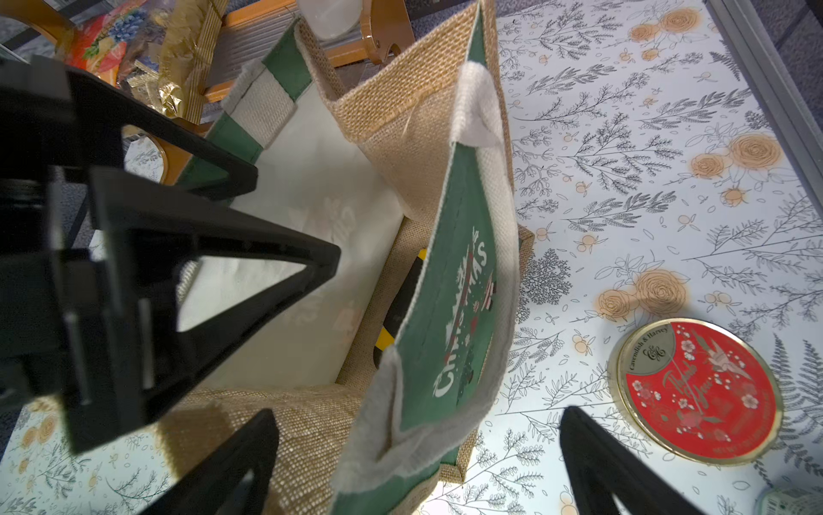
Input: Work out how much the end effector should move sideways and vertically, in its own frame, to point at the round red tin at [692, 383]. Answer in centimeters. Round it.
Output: right 22, then down 9
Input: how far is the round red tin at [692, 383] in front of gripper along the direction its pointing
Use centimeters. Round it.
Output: 10
